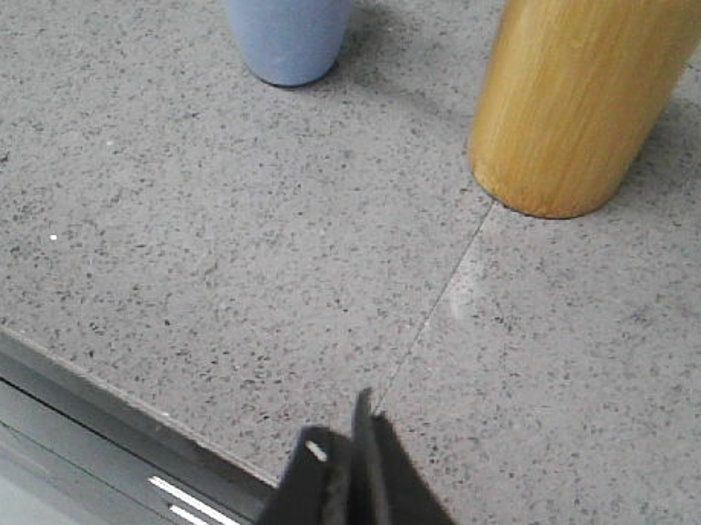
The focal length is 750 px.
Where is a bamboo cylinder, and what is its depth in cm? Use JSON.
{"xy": [608, 11], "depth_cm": 27.3}
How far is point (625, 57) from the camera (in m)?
0.288
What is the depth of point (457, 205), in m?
0.379
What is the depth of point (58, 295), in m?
0.347
